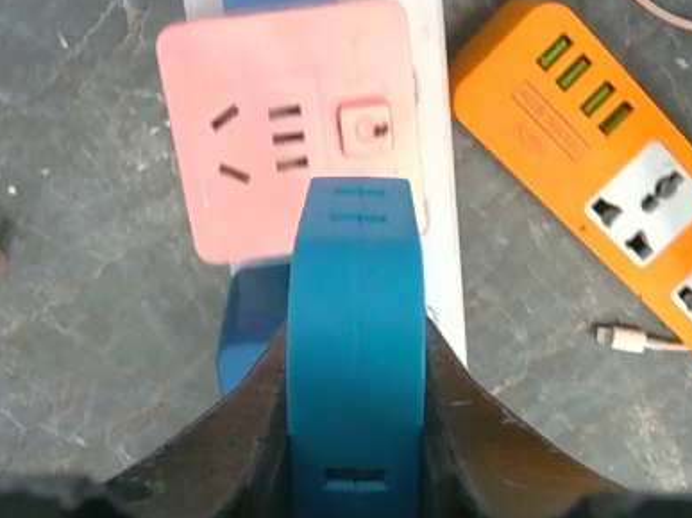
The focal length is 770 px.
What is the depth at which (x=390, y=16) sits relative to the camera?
177mm

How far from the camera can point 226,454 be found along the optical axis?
84 millimetres

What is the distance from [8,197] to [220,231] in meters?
0.12

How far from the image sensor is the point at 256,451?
0.09m

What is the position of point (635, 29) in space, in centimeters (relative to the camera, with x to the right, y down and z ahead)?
(10.4, -8.2, 27.2)

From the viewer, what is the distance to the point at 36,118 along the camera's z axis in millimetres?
266

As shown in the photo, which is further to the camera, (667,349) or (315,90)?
(667,349)

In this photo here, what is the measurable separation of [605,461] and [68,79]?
0.27 metres

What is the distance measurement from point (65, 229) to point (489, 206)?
6.13 inches

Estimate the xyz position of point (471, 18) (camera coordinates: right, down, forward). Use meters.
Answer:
(0.044, -0.084, 0.266)

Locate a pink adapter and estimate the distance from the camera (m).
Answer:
(286, 129), 0.184 m

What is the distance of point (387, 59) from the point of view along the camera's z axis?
0.592 ft

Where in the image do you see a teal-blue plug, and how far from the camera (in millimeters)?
[358,272], 93 millimeters

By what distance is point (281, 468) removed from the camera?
8.0 centimetres

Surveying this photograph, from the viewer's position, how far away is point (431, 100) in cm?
24.5

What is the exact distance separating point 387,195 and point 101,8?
0.18 metres

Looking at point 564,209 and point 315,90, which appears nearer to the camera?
point 315,90

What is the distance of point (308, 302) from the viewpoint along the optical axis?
0.09 meters

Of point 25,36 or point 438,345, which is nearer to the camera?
point 438,345
